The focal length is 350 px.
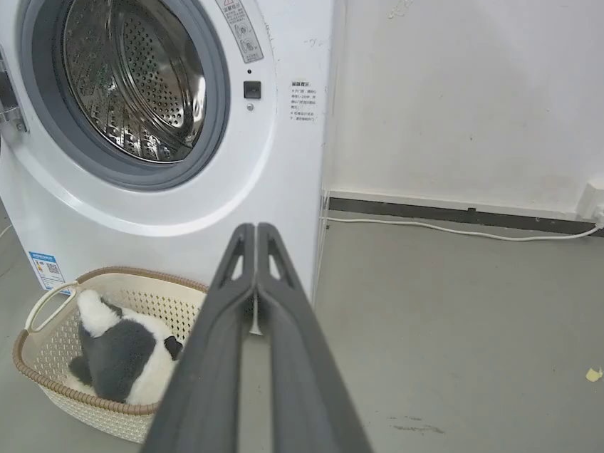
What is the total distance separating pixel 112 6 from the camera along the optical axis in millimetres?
576

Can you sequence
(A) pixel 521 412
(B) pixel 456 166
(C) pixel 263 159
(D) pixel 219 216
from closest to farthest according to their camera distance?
(C) pixel 263 159, (D) pixel 219 216, (A) pixel 521 412, (B) pixel 456 166

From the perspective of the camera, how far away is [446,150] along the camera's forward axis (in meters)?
0.97

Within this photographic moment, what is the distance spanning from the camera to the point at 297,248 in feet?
1.76

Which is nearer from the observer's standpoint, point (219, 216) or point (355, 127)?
point (219, 216)

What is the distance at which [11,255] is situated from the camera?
861 mm

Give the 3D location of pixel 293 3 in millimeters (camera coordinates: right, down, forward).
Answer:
(-9, -238, 363)

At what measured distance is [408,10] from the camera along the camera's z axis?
2.624ft

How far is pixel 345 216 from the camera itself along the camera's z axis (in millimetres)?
1102

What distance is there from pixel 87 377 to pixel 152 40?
0.67 meters

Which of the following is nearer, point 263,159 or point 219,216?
point 263,159

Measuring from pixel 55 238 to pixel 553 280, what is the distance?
1091mm

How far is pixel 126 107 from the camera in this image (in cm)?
67.6

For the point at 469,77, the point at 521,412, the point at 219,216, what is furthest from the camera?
the point at 469,77

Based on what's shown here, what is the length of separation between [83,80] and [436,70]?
30.34 inches

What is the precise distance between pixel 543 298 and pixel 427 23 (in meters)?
0.66

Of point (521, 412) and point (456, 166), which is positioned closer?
point (521, 412)

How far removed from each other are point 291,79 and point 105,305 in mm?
476

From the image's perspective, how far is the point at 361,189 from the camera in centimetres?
106.1

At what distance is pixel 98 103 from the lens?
0.60 m

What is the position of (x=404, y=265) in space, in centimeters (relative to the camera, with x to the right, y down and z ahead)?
(25.1, 9.5, 92.3)

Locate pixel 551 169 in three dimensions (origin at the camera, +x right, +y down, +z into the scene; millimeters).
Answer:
(622, -144, 961)

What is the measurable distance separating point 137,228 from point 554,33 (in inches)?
37.34
